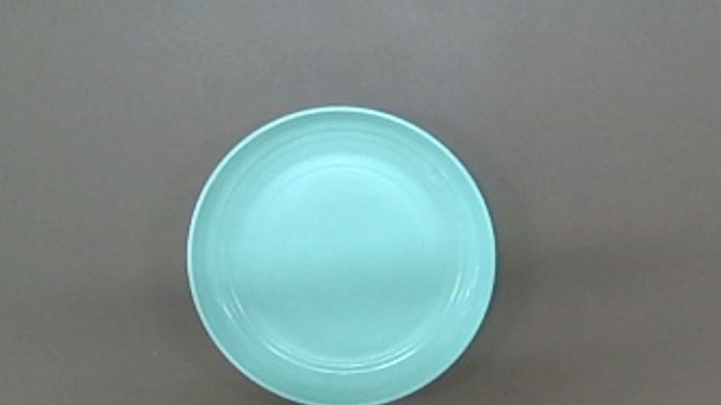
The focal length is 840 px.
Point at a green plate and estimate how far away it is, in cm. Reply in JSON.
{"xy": [343, 253], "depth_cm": 55.6}
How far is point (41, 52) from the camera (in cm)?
53.2
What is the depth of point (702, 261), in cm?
57.3
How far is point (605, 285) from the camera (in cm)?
57.3
